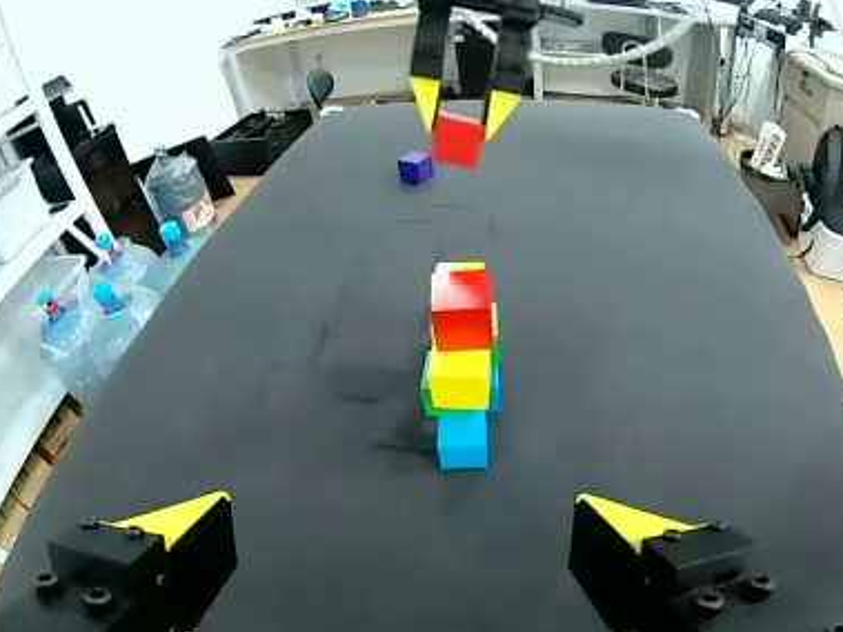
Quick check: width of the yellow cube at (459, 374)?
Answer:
Roughly 0.031 meters.
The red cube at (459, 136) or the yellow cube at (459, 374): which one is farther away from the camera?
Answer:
The red cube.
